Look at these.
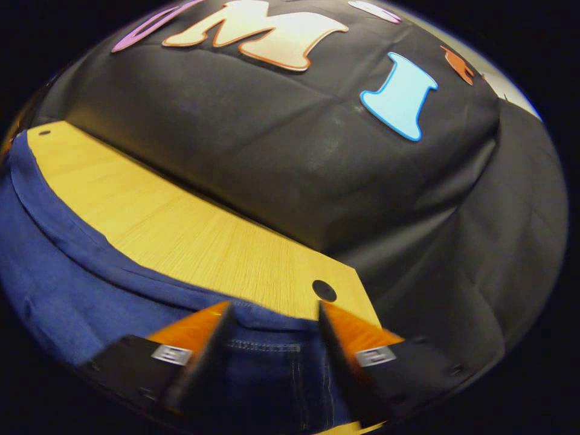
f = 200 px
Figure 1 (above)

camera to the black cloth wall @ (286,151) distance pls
29.6 cm.

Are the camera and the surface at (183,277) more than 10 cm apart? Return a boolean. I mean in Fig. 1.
True

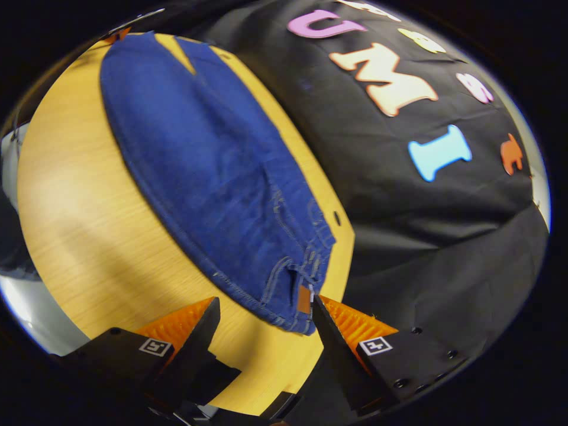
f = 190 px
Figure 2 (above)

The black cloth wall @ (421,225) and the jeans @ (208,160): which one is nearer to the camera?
The jeans.

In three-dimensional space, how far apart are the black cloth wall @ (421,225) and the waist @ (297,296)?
67.0 cm.

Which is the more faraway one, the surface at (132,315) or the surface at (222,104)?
The surface at (222,104).

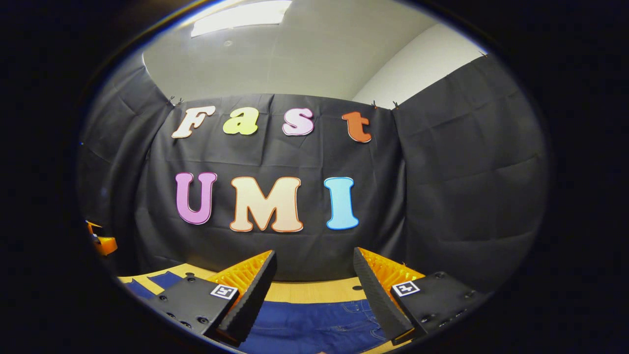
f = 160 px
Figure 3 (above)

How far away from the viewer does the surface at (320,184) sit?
74.6 cm.

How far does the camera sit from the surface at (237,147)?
71.2 cm.

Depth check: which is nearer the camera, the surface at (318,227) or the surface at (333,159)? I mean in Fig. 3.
The surface at (318,227).

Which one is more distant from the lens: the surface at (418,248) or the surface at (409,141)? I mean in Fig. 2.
The surface at (418,248).

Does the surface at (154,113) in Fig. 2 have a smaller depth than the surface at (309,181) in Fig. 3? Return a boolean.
True

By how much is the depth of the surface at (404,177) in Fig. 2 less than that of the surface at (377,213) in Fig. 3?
20.9 cm.

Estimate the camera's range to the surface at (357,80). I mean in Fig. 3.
157.2 cm.

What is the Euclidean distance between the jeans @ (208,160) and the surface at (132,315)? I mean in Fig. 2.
20.2 cm.

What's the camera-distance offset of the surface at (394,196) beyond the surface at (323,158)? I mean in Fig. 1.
6.7 cm.

